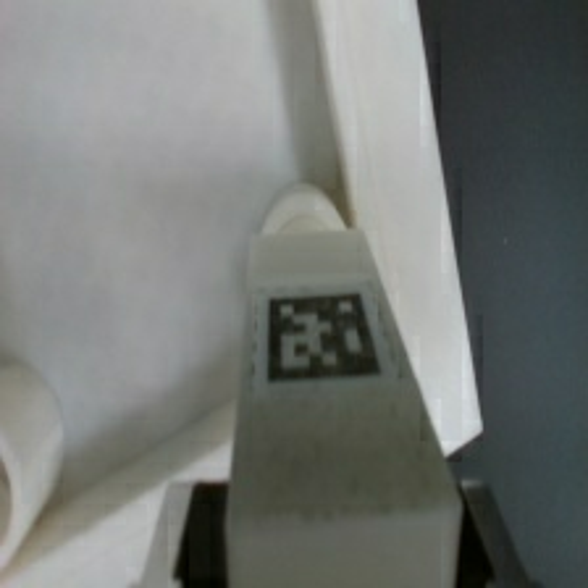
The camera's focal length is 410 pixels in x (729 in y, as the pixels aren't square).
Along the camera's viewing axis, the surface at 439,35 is 15 centimeters out.
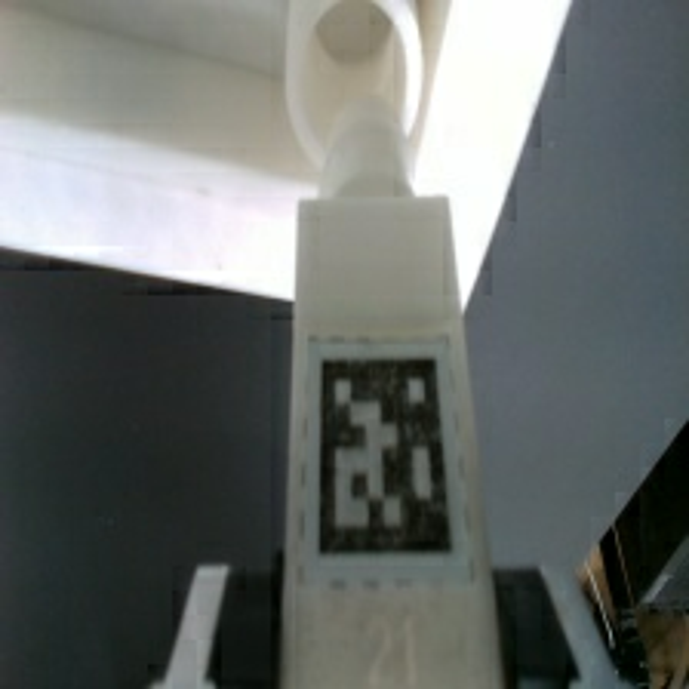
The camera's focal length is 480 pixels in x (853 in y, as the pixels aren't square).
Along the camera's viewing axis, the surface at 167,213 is 13 centimeters out.
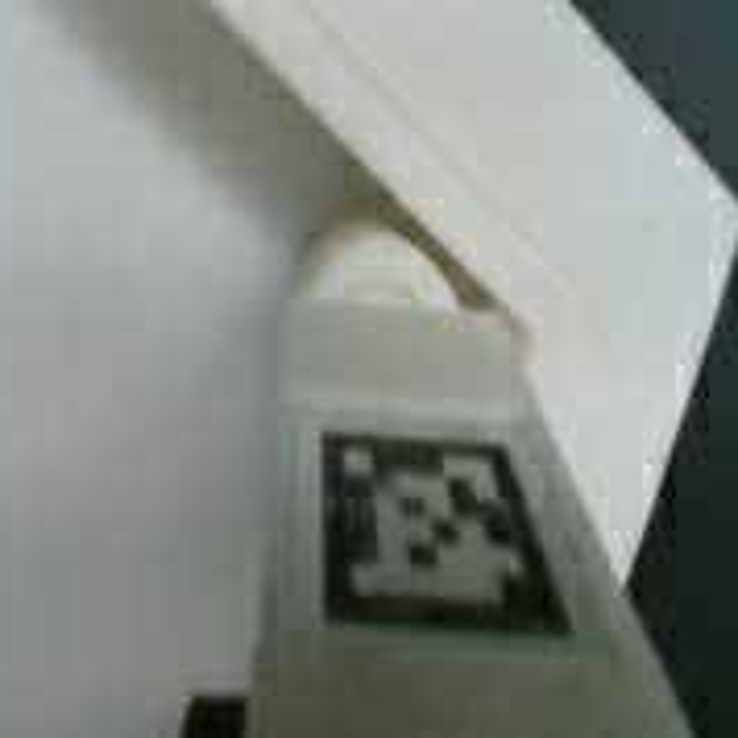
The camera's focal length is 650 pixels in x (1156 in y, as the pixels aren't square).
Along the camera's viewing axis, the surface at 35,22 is 12 centimeters out.
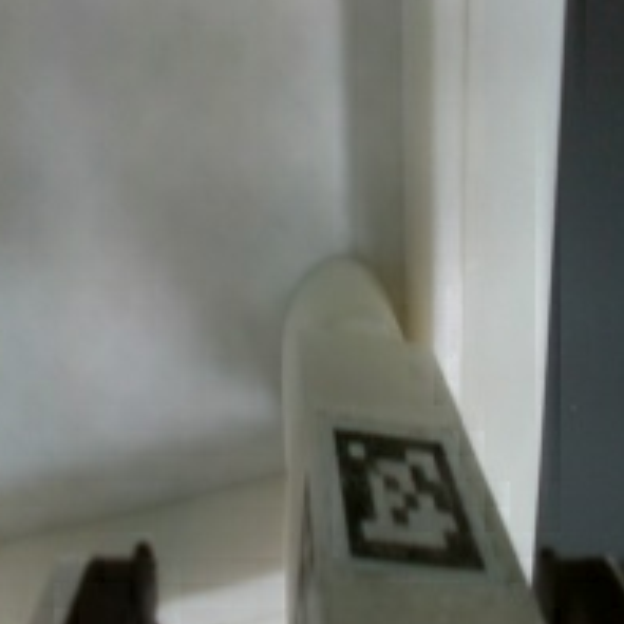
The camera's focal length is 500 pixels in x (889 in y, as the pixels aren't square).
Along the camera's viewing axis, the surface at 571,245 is 14 centimeters out.
